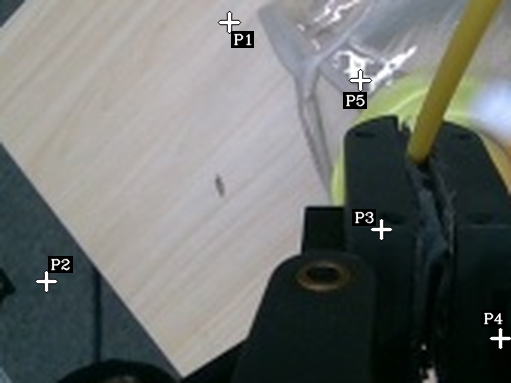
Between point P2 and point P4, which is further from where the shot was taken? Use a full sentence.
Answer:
Between point P2 and point P4, the one that lies farther from the camera is point P2.
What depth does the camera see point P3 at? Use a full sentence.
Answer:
Point P3 appears at a camera distance of 8.6 centimetres.
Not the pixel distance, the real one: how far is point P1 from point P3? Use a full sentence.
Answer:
Measured point to point, point P1 and point P3 are 41.1 centimetres apart.
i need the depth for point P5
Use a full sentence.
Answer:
Point P5 sits 43.9 centimetres from the camera.
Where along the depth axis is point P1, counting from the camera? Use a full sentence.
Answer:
The depth of point P1 is 47.5 centimetres.
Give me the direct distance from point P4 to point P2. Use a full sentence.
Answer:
The distance of point P4 from point P2 is about 126.2 centimetres.
